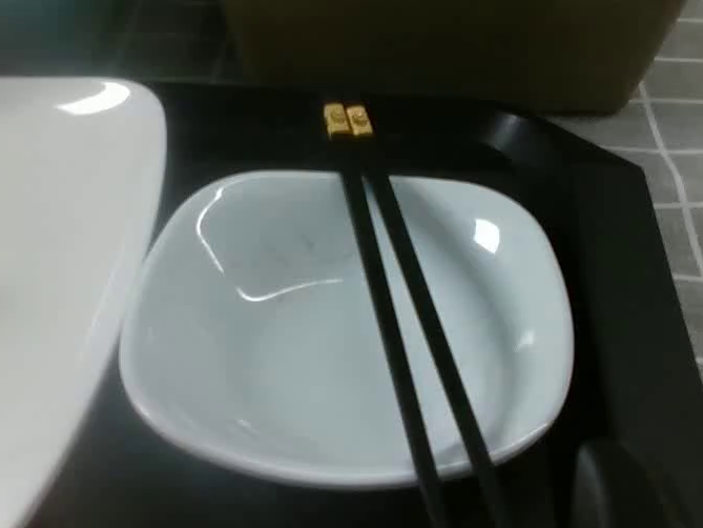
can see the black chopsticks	1
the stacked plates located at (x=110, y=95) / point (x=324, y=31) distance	not found
